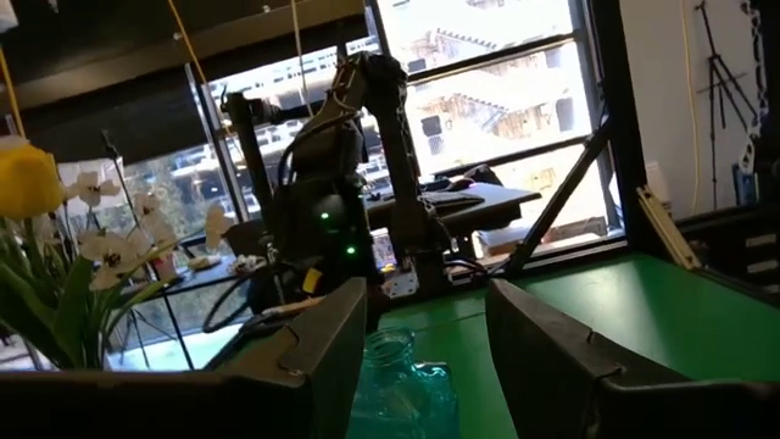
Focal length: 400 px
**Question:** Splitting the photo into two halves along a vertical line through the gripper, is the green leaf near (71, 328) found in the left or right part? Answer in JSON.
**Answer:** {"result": "left"}

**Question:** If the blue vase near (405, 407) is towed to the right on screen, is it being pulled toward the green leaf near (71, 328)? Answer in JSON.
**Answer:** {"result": "no"}

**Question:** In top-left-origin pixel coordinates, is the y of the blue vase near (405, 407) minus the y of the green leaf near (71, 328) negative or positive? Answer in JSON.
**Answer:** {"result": "positive"}

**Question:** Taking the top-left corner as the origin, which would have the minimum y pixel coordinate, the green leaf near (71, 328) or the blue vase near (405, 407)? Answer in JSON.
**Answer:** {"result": "the green leaf"}

